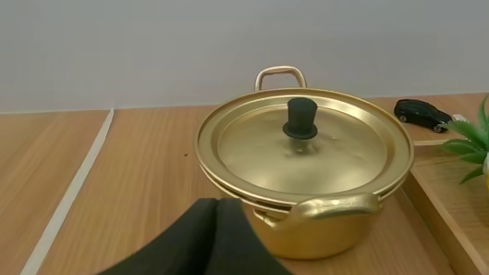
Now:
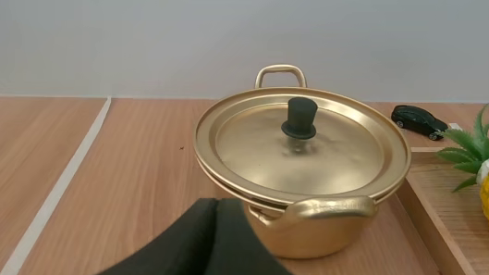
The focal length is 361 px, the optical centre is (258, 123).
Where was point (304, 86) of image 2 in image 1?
[304, 86]
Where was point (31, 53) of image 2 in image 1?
[33, 69]
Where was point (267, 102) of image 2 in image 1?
[267, 104]
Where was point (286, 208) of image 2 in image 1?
[290, 209]
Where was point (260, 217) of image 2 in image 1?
[265, 219]
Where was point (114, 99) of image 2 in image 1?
[116, 110]
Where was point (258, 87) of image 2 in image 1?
[258, 90]
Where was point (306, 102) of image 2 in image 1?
[306, 102]
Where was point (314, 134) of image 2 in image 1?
[316, 134]
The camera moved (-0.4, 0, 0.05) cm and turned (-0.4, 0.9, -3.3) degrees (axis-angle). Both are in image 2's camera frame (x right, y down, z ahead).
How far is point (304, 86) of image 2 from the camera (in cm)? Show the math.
In image 1: (304, 86)
Lens distortion: small
With the camera's turn undone = (304, 86) rotated by (0.4, -0.9, 3.3) degrees = (300, 86)
Shift in x = 300 - 304 = -4 px, too small to triangulate
Estimated depth: about 37.1 cm
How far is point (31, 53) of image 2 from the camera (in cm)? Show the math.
In image 1: (33, 69)
Lens distortion: small
With the camera's turn undone = (33, 69) rotated by (0.4, -0.9, 3.3) degrees = (28, 53)
Shift in x = 28 - 31 = -3 px, too small to triangulate
Estimated depth: about 44.8 cm
